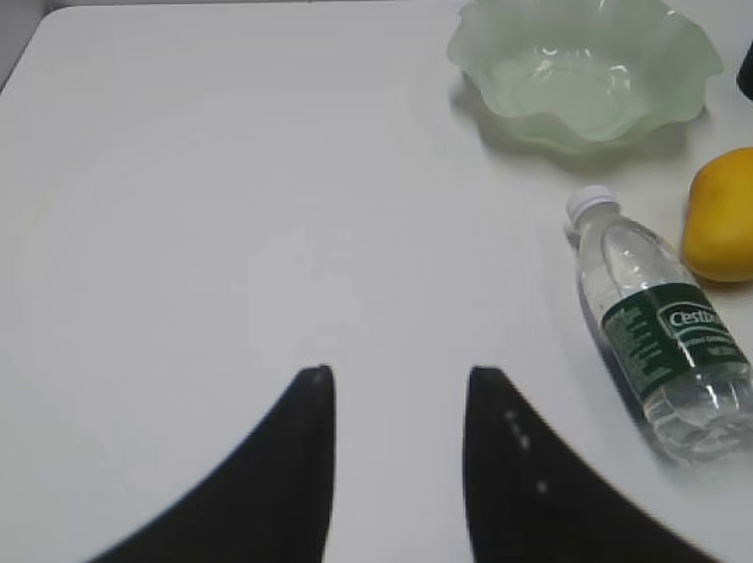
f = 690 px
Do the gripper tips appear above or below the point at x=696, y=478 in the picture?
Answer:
above
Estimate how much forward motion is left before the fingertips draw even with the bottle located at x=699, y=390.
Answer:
about 0.195 m
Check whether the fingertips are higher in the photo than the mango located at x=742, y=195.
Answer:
no
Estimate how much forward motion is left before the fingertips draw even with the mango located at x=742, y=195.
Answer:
about 0.317 m
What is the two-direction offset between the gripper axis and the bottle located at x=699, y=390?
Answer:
0.154 m right, 0.125 m down
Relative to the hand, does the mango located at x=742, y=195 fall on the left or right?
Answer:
right
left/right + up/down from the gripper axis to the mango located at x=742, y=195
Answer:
0.222 m right, 0.062 m down
